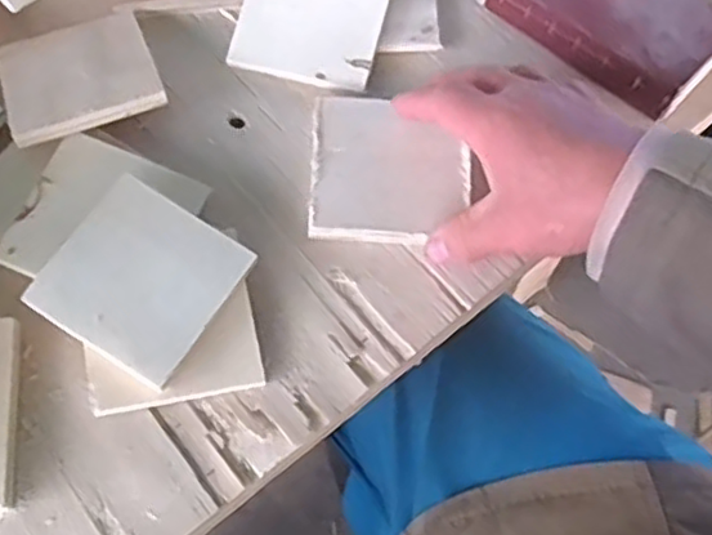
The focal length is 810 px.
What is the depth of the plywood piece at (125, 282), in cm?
44.8
